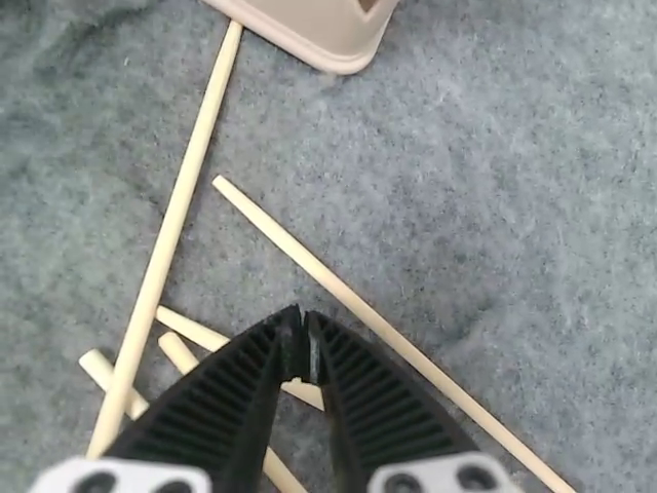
Order point (429, 207) and point (13, 52) by distance to the camera: which is closest?
A) point (429, 207) B) point (13, 52)
B)
camera to point (194, 172) distance pls
A) 0.45 metres B) 0.26 metres C) 0.15 metres D) 0.09 metres
C)
For the log: distance between point (157, 355) and point (194, 172)?
A) 0.06 metres B) 0.19 metres C) 0.10 metres
A)
Can you tell how far point (157, 355) is from the camera?
A) 0.09 metres B) 0.14 metres C) 0.06 metres D) 0.21 metres
B)
Camera distance of point (619, 134)?
A) 0.45 metres B) 0.11 metres C) 0.22 metres D) 0.89 metres
C)
What distance separates point (386, 115) from the camera?
A) 0.80 metres B) 0.18 metres C) 0.09 metres D) 0.38 metres
B)
What's the depth to point (11, 145)?
A) 0.08 metres B) 0.13 metres
B)
